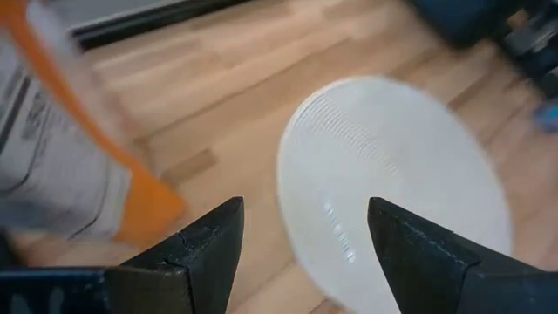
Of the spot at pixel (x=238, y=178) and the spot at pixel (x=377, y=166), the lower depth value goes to the spot at pixel (x=238, y=178).
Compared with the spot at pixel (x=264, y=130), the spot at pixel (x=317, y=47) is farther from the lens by 3.1 in.
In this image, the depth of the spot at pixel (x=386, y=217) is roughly 3.6 in.
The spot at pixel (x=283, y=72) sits 16.2 in from the camera.
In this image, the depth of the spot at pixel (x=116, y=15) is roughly 14.0 in.
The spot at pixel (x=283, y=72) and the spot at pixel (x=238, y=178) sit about 6.9 in from each other.
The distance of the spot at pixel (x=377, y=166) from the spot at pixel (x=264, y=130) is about 6.6 in.
